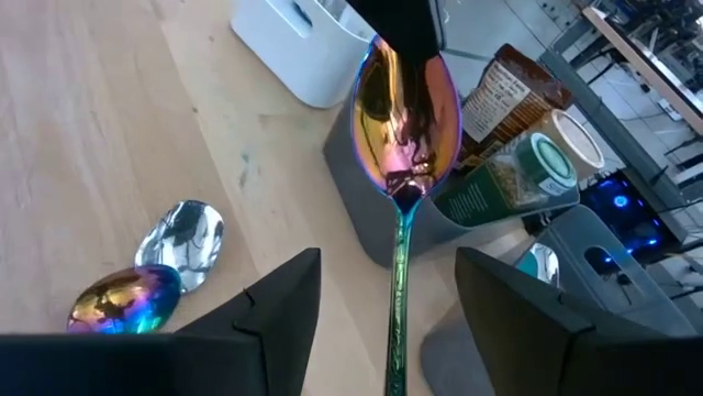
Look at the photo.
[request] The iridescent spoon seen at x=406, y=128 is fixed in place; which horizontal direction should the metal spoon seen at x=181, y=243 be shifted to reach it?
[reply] Right
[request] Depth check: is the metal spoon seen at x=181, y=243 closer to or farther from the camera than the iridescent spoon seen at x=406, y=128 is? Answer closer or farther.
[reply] Farther
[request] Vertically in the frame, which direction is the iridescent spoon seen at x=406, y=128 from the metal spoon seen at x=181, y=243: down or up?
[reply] Up
